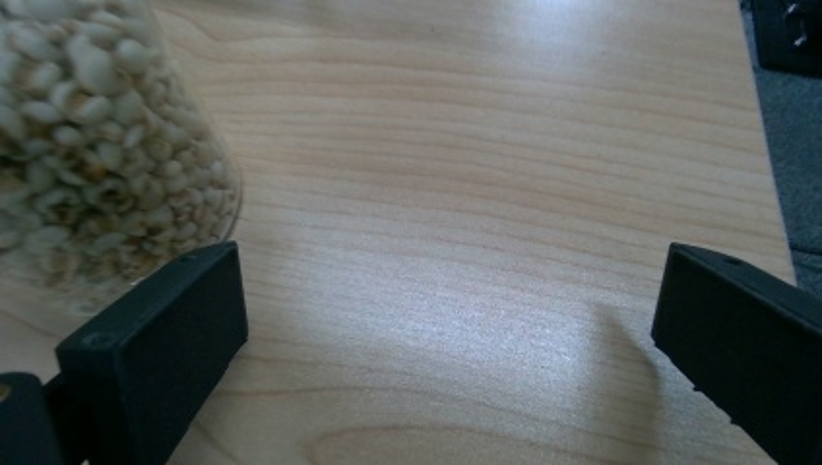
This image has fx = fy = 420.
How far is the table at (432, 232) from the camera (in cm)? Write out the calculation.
True span ≈ 15.2 cm
Edges: (235, 232), (782, 232)
Span in pixels = 782 − 235 = 547 px
Distance = focal length × true span ÷ span in pixels = 420 × 15.2 ÷ 547 = 11.7 cm
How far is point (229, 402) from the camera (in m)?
0.10
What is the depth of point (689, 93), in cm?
14.2
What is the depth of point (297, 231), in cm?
11.7
